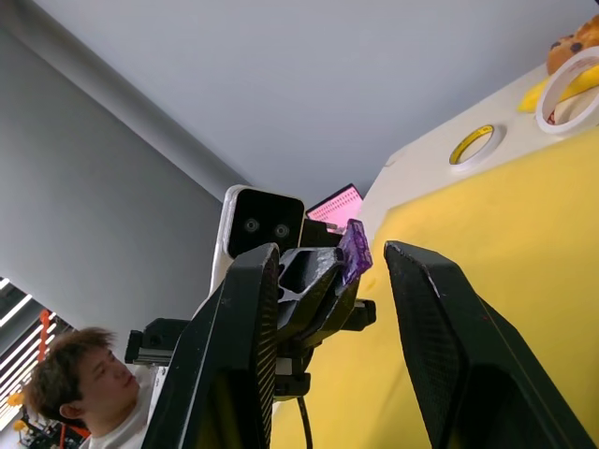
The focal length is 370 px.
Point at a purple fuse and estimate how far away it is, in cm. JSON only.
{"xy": [354, 242], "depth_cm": 9.8}
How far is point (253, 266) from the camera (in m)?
0.079
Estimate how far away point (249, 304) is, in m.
0.069
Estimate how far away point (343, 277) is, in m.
0.100
